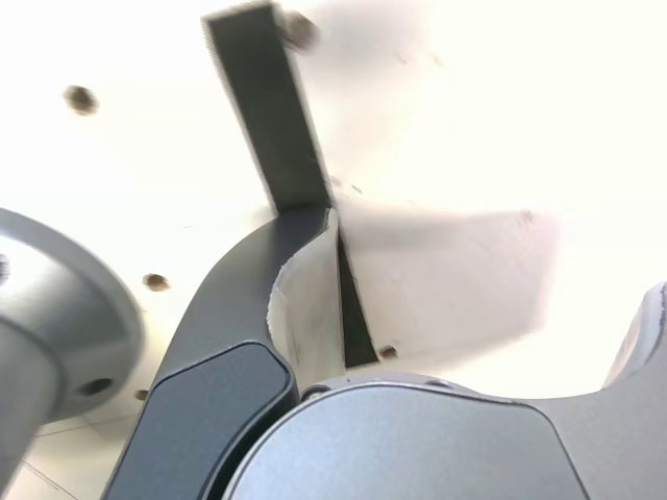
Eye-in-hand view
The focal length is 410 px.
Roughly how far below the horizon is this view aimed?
about 55°

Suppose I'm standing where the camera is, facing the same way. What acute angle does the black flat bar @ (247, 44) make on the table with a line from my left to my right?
about 75°

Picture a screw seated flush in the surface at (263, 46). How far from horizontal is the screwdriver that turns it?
about 89°

